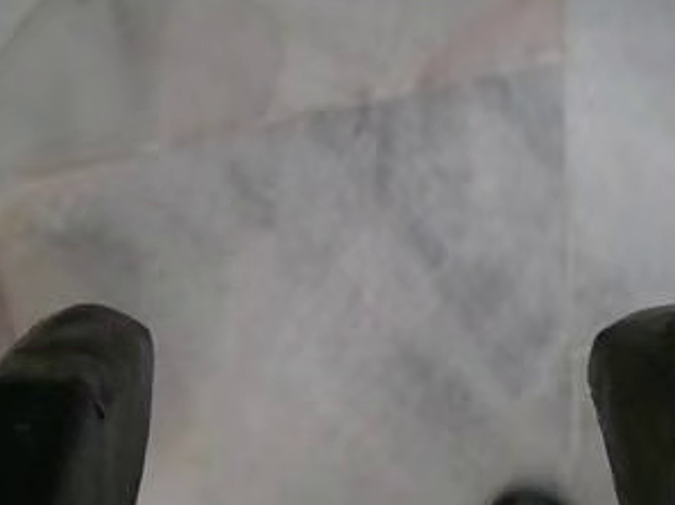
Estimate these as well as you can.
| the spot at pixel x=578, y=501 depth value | 25.0 inches. |
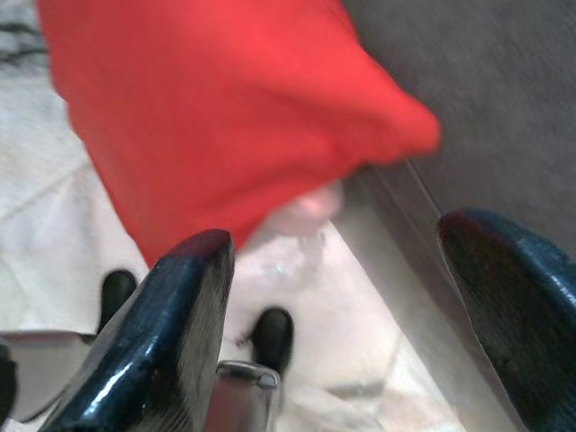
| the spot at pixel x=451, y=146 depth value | 8.3 inches. |
